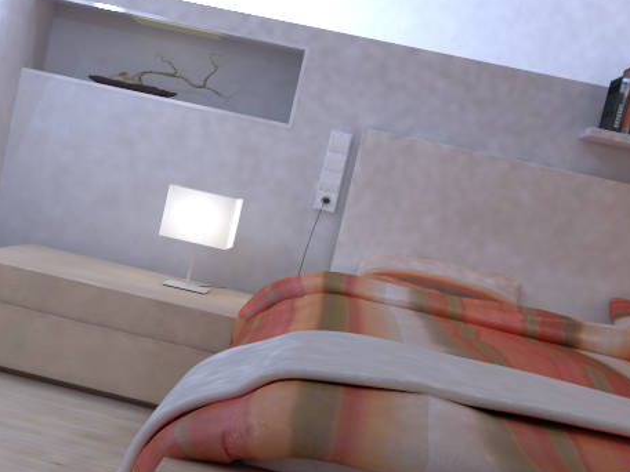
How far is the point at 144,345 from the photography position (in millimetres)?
3585

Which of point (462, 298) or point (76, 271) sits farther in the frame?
point (76, 271)

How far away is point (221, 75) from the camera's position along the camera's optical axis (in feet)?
15.8

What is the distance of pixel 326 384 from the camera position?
1.68 meters

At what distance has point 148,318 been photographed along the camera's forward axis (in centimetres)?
360

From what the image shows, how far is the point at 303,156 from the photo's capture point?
14.8 ft

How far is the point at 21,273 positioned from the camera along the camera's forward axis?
11.8 ft

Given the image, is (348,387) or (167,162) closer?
(348,387)

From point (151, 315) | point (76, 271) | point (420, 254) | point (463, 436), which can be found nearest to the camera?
point (463, 436)

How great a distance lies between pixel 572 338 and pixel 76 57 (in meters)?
2.39

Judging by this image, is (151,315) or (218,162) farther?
(218,162)

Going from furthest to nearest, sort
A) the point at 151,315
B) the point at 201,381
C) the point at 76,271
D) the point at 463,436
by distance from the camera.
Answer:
the point at 76,271 > the point at 151,315 > the point at 201,381 > the point at 463,436

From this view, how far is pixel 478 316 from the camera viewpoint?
11.1ft

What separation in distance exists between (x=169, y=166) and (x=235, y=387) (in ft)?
9.47

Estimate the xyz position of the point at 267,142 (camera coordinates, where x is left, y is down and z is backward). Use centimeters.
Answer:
(18, -34, -451)

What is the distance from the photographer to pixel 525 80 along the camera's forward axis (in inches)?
176

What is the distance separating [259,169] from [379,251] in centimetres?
54

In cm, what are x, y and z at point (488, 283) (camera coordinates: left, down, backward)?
(-59, 17, -434)

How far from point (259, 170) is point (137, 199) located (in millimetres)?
463

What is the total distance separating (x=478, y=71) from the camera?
14.7ft

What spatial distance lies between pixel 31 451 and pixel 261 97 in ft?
7.58

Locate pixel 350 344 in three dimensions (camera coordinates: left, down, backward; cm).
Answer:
(-6, 18, -200)

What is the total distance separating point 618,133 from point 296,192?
1.12 metres
